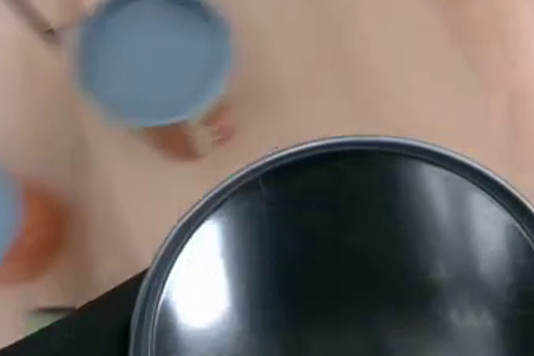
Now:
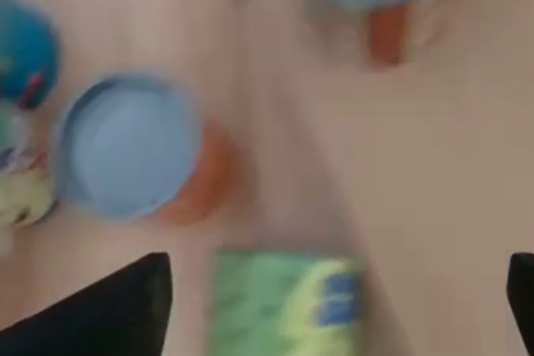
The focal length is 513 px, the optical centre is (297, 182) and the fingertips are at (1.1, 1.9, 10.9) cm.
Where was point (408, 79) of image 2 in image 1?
[204, 170]
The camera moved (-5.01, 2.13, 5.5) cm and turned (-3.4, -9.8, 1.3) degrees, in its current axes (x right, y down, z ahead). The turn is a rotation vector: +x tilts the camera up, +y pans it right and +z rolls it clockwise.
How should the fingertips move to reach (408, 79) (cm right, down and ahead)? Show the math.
Same point in image 1: (204, 170)
Lens distortion: small
With the camera's turn undone = (204, 170) rotated by (3.4, 9.8, -1.3) degrees = (292, 141)
Disparity in x = 292 - 408 = -116 px
Pixels from centre = 292 - 297 = -5 px
Depth = (focal length * move right - pixels from centre * move ahead) / disparity = (513 * (-5.01) - (-5) * 5.5) / (-116) = (-2570.13 - (-27.5)) / (-116) = -2542.63 / (-116) = 21.9 cm
Right of the camera = (x - centre x) * depth / focal length = (408 - 297) * 21.9 / 513 = 4.7 cm
Down from the camera = (y - centre y) * depth / focal length = (79 - 182) * 21.9 / 513 = -4.4 cm
From the fingertips = (right, down, depth) - fingertips = (4.7, -4.4, 21.9) - (1.1, 1.9, 10.9) = (3.6, -6.3, 11.0) cm
Between the fingers? no
